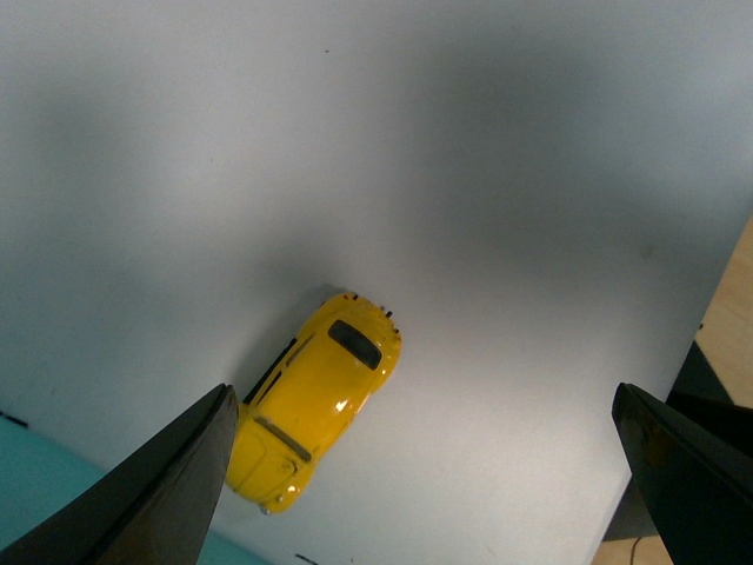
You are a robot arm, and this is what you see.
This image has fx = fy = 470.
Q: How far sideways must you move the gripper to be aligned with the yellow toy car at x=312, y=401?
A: left: 3.4 centimetres
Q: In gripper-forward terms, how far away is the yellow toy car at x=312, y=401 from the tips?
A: ~6.1 centimetres
